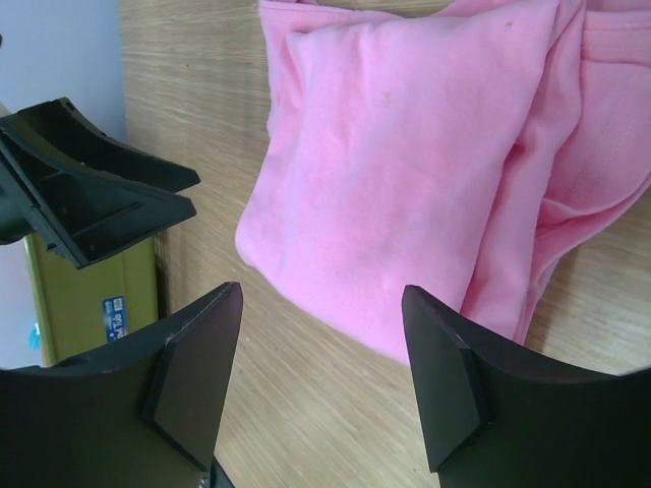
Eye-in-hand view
1. What depth would a depth sensor at the camera report for point (472, 256)?
(A) 4.6 inches (B) 3.3 inches (C) 9.2 inches (D) 6.5 inches
D
2. What's the z-distance of point (381, 88) from the camera?
(A) 11.7 inches (B) 7.8 inches
B
3. Does point (275, 318) lie farther from the camera than point (360, 385)?
(A) Yes (B) No
A
4. What is the Euclidean distance between point (410, 443) and point (472, 256)?
(A) 3.9 inches (B) 22.7 inches (C) 12.7 inches (D) 7.1 inches
D
5. How far apart are point (130, 217) and point (360, 385) in real space, point to point?
(A) 36.4 inches (B) 17.4 inches (C) 4.0 inches (D) 8.3 inches
D
6. Please verify whether the lens is less than 5 inches from point (130, 217).
(A) Yes (B) No
B
